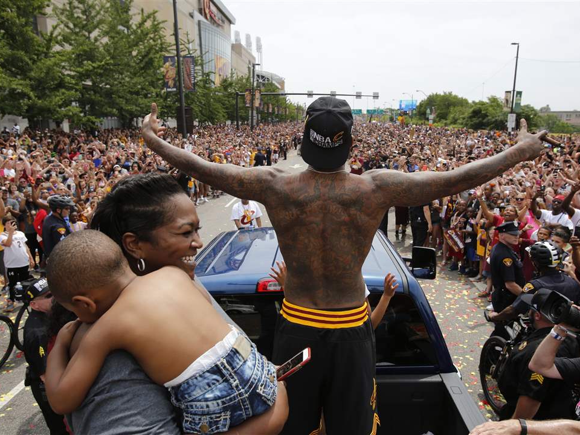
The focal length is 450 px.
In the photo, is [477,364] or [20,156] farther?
[20,156]

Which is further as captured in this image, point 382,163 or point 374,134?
point 374,134

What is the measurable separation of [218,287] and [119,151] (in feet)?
54.7

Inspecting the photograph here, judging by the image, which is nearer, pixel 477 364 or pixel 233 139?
pixel 477 364

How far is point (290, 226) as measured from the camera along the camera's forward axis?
231 centimetres

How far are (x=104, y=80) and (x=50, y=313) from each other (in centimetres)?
2845

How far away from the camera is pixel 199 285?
68.4 inches

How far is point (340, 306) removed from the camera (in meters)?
2.27

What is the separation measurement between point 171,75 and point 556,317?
23125mm

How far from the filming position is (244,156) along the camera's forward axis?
2483 cm

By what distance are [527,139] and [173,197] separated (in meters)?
1.70

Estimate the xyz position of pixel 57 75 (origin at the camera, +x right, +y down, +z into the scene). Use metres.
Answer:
(-10.78, -6.59, 21.14)

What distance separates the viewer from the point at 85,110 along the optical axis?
27.2m

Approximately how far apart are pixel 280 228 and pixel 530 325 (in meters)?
2.99

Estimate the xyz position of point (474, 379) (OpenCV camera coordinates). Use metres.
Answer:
(2.16, 1.89, 5.22)

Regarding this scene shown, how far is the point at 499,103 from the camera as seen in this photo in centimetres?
6985

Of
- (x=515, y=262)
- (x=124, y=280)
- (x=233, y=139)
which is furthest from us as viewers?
(x=233, y=139)

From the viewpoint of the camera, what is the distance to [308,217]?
2262mm

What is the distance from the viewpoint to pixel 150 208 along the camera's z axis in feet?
5.05

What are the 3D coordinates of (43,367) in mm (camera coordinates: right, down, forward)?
(-1814, 1104, 3362)

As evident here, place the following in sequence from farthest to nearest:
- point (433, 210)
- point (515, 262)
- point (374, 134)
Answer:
point (374, 134) > point (433, 210) > point (515, 262)

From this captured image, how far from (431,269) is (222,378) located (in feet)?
8.96

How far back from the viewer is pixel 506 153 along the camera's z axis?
6.95 ft
